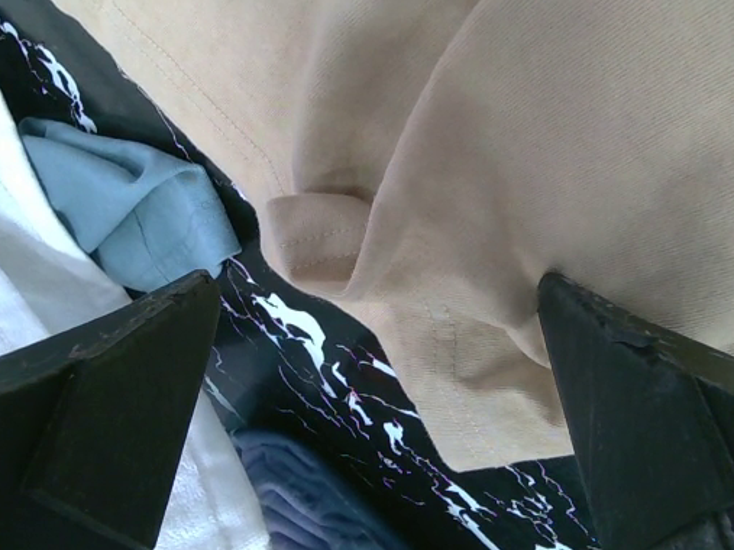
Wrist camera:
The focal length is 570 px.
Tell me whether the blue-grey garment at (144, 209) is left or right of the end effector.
left
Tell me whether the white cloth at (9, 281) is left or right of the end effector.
left
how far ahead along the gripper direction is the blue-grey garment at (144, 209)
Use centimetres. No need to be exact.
8 centimetres
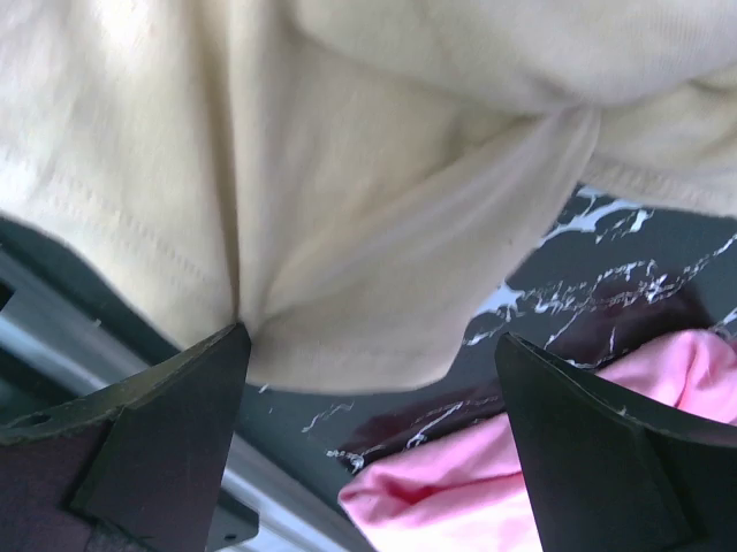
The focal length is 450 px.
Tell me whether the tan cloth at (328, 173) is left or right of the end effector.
left
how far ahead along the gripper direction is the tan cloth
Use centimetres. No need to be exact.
2 centimetres
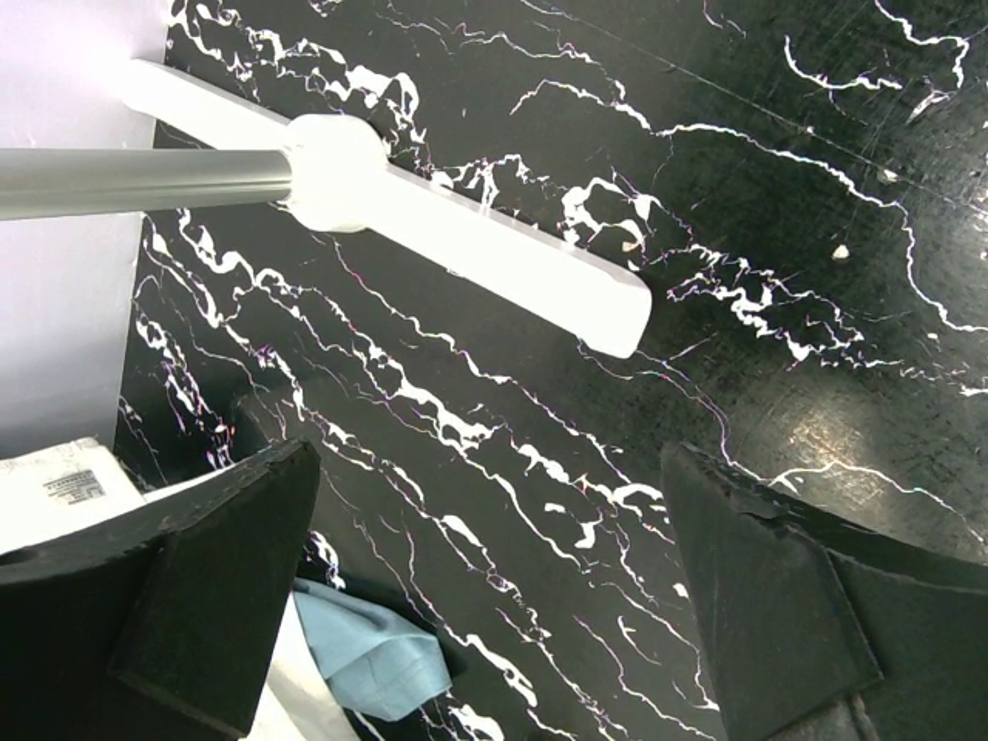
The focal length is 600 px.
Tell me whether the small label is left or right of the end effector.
left
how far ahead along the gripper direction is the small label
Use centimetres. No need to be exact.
12 centimetres
